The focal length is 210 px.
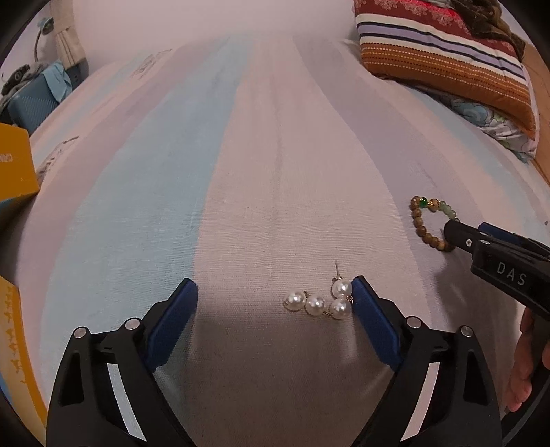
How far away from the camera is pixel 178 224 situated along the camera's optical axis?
13.8 centimetres

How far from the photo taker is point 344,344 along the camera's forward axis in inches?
3.78

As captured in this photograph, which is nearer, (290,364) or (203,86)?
(290,364)

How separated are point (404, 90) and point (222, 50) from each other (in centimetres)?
55.3

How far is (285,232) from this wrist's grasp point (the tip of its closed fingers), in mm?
32

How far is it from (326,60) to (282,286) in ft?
2.06

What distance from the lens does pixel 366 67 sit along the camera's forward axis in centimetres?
45.1

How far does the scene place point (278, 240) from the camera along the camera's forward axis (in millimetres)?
132

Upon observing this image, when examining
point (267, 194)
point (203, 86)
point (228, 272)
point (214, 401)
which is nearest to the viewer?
point (214, 401)

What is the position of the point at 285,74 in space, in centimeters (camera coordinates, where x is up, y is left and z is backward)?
(30.8, -2.5, -35.0)

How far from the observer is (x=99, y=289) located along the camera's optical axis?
4.13 inches

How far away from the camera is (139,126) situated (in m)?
0.23

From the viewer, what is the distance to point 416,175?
0.590ft

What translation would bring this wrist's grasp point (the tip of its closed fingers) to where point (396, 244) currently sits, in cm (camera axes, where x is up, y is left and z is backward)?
(2.2, -8.8, -0.1)

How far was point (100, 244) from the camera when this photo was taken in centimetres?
12.5

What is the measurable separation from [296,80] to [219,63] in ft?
0.81

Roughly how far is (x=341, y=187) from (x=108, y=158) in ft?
0.87

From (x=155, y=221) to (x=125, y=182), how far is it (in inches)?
2.84

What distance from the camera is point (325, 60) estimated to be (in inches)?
17.70

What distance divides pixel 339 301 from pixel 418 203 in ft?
0.38

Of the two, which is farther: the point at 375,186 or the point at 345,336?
the point at 375,186

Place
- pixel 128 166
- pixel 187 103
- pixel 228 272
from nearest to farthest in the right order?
pixel 228 272 < pixel 128 166 < pixel 187 103

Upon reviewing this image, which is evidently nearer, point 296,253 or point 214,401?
point 214,401

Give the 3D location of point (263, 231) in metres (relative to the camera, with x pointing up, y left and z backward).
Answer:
(-0.003, 0.007, -0.136)

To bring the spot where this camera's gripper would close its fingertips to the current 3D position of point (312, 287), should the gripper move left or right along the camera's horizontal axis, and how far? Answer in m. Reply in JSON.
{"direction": "right", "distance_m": 0.023}

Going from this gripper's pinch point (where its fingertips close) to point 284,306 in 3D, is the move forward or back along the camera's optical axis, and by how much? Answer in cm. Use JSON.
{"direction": "back", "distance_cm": 2.2}

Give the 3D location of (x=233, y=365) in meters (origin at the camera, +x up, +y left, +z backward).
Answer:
(-0.071, 0.020, -0.089)
